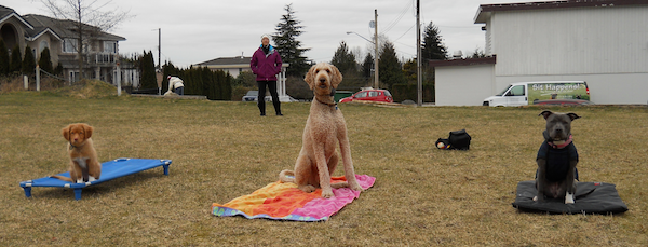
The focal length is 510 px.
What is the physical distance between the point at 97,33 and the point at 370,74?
3483 cm

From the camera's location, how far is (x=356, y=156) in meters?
8.29

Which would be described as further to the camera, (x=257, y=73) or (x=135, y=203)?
(x=257, y=73)

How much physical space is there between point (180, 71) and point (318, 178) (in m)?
27.9

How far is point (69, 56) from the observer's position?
4616 centimetres

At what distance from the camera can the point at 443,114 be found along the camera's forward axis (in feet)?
49.2

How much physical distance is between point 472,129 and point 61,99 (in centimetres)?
1556

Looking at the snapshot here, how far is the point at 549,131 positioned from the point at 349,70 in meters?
57.4

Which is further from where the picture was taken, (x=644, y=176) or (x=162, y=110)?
(x=162, y=110)

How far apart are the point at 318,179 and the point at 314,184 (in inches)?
2.9

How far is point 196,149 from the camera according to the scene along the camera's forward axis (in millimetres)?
8914

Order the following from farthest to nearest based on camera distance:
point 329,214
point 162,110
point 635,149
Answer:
point 162,110 > point 635,149 > point 329,214

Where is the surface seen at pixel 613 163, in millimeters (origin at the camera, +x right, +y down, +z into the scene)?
(4094, 564, 7160)

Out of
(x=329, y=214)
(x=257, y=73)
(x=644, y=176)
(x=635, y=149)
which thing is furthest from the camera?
(x=257, y=73)

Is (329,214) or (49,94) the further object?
(49,94)

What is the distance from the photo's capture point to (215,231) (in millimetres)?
4258

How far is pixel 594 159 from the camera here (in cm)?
755

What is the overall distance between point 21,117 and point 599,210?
14.1 metres

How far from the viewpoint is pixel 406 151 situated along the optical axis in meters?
8.64

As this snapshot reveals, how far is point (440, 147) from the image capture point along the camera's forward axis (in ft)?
28.5

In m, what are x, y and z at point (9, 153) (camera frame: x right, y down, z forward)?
(-5.33, 0.51, 8.59)

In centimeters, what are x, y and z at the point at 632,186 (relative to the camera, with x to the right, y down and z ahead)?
(342, 70, 563)

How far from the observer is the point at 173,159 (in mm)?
8047
